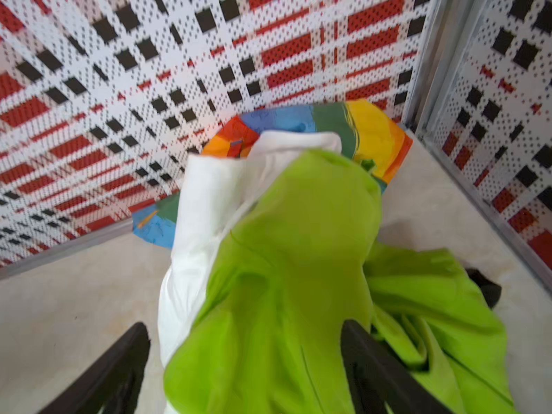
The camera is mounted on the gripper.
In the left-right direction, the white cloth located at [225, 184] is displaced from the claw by 1.8 centimetres to the left.
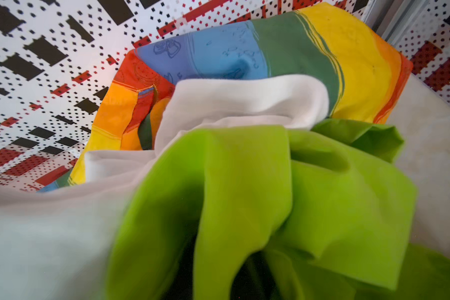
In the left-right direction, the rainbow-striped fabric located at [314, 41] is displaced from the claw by 8.7 centimetres to the right.
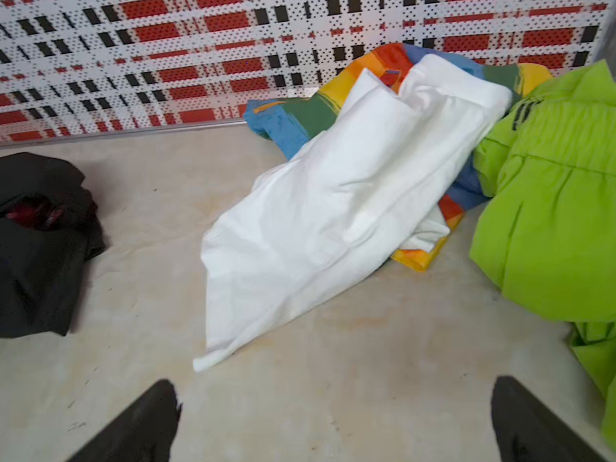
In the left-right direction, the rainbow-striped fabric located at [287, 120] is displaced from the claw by 6.7 centimetres to the left.
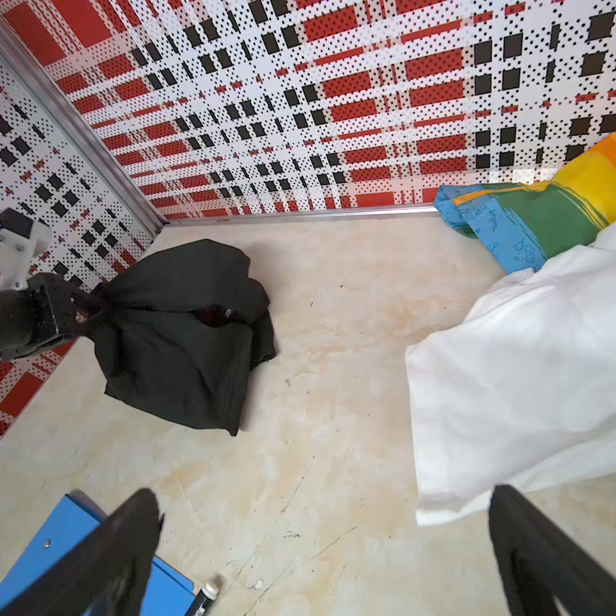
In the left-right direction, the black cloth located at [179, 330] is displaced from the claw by 17.2 centimetres to the left.
